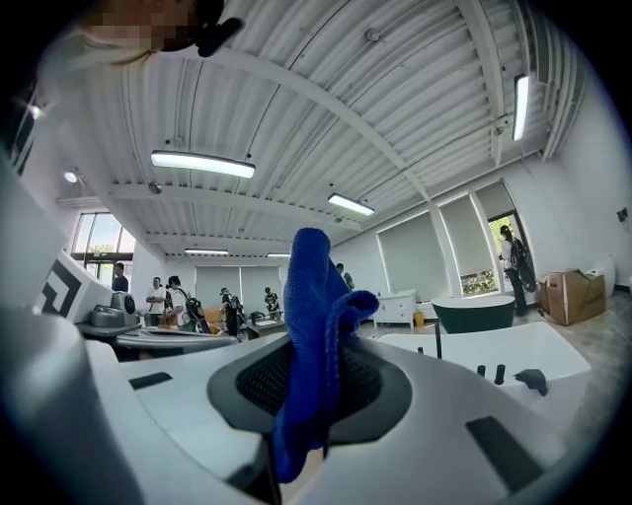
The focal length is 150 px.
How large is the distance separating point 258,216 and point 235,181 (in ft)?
3.730

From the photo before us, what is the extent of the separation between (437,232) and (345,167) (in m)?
2.599

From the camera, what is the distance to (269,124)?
1301mm

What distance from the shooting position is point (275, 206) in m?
2.685

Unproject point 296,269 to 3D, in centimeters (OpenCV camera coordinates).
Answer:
(-1.0, 0.6, 10.0)

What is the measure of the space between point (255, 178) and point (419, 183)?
2.963 meters

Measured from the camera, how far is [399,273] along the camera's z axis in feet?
11.713

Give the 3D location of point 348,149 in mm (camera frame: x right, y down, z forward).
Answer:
(497, -1556, 1770)

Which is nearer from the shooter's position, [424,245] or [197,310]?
[197,310]

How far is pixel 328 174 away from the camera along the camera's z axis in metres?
2.214

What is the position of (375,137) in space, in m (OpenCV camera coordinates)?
(0.783, -1.530, 1.460)

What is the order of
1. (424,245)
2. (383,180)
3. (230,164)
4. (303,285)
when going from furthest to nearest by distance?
(424,245), (383,180), (230,164), (303,285)

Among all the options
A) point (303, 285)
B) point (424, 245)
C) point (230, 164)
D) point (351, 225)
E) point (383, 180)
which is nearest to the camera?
point (303, 285)

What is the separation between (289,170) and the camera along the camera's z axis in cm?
203.3

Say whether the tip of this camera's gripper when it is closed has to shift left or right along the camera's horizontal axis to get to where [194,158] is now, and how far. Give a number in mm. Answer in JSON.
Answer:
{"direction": "left", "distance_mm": 1219}

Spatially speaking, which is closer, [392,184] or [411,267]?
[392,184]

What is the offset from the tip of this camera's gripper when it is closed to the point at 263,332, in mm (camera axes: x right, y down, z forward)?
(-663, 927, 1785)

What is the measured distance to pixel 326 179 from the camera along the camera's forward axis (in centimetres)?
232.1

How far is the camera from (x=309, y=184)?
2.408 m

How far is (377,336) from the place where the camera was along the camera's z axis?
2798 millimetres

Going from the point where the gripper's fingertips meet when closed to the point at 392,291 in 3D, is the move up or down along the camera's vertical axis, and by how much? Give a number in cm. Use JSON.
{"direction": "down", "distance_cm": 74.9}

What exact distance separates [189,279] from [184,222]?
2.287 m

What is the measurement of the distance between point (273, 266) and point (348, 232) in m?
3.066

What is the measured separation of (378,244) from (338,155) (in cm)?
278.9

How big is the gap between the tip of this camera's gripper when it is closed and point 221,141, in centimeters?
220.8

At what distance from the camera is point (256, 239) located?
4243 millimetres
